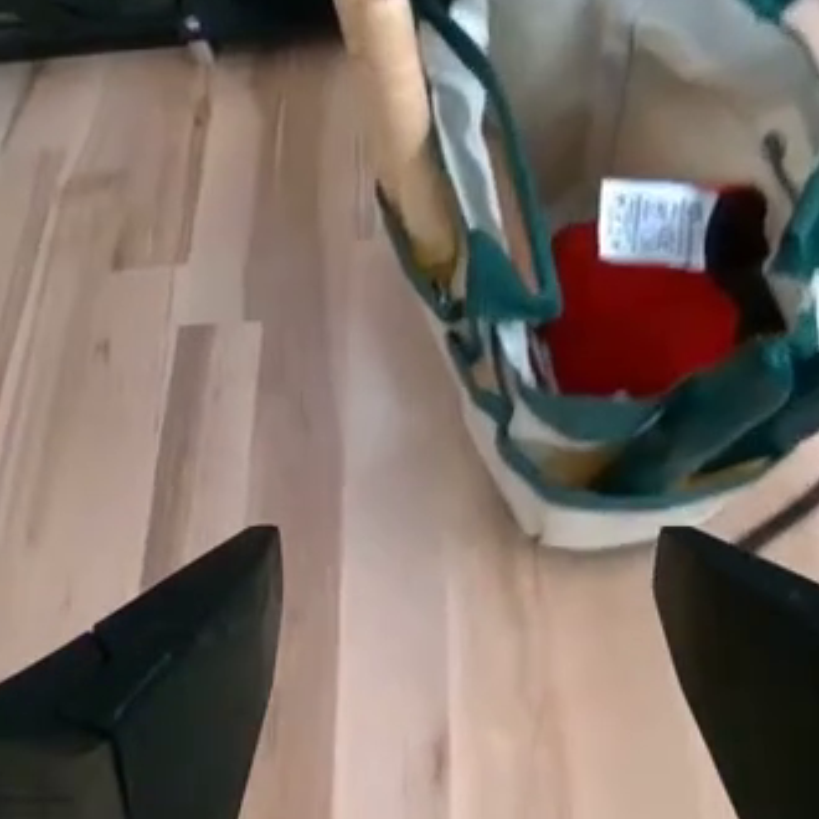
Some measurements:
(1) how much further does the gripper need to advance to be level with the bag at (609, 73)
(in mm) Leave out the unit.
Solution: 255
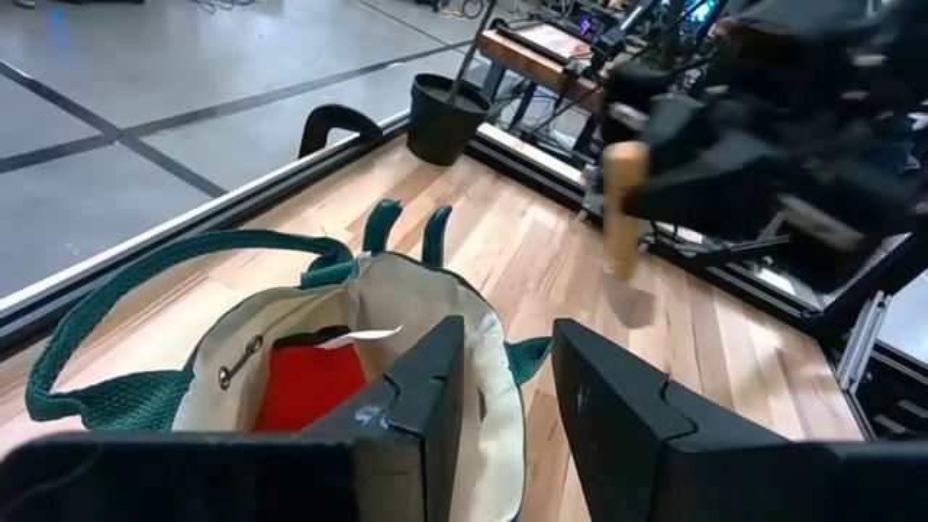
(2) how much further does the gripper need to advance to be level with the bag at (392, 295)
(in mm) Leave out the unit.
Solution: 163
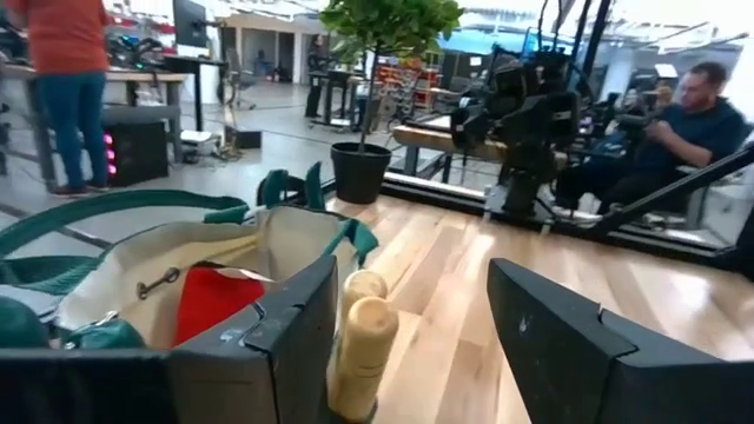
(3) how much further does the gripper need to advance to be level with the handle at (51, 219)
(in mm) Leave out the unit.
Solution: 85
